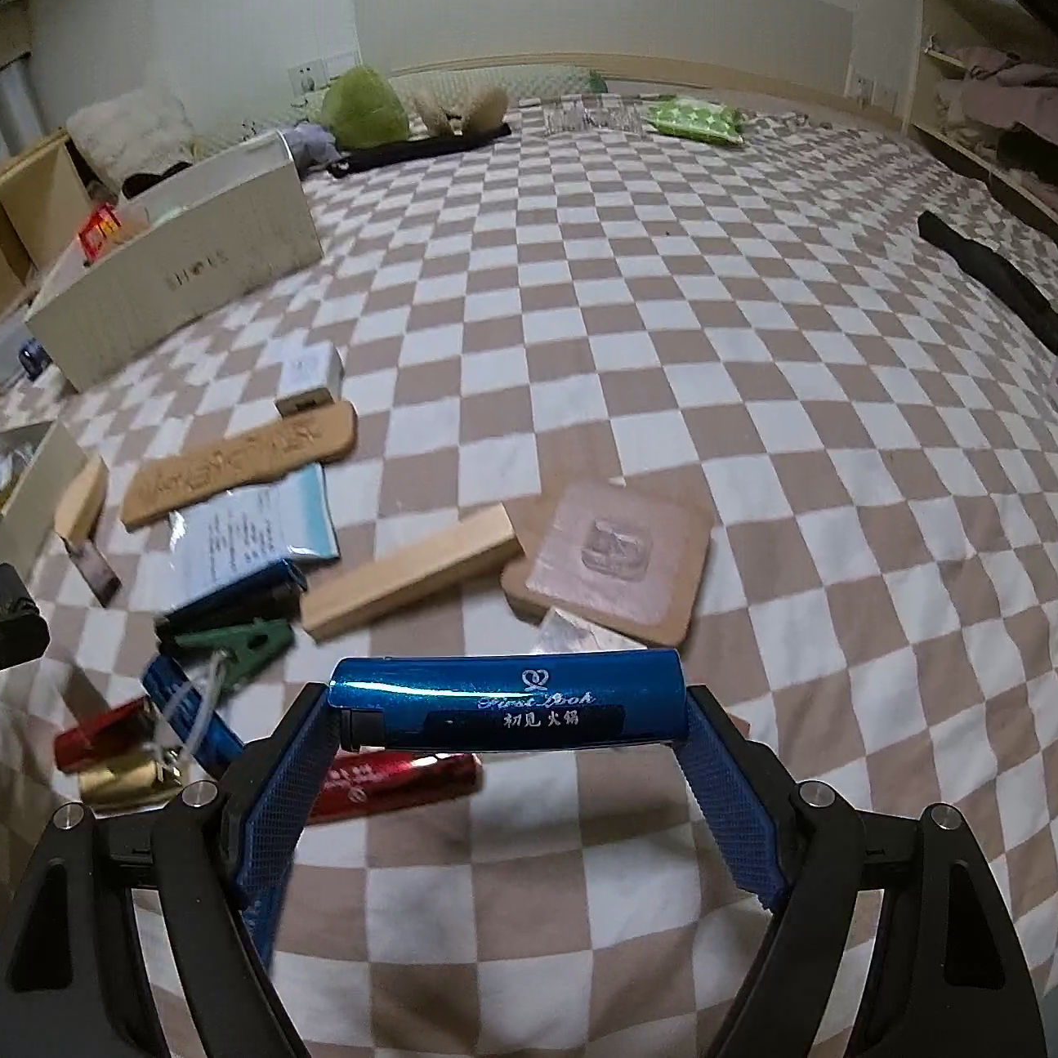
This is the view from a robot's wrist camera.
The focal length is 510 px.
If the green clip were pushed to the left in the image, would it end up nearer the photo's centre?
no
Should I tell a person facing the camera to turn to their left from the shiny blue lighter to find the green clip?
no
